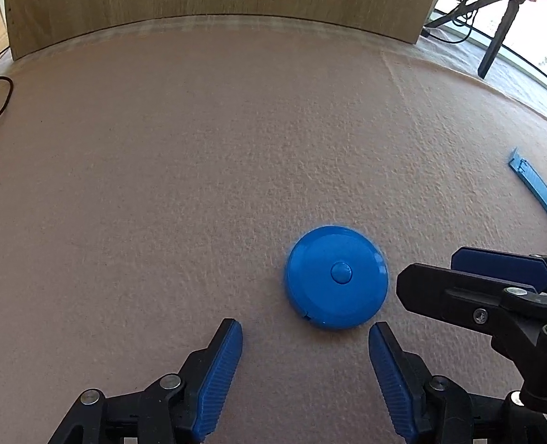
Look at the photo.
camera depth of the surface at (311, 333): 13 cm
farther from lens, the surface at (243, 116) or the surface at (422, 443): the surface at (243, 116)
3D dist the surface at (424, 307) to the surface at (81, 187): 19 cm
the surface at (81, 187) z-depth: 15 cm
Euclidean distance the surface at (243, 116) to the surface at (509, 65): 60 cm
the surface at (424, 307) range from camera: 9 cm
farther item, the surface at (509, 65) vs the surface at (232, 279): the surface at (509, 65)
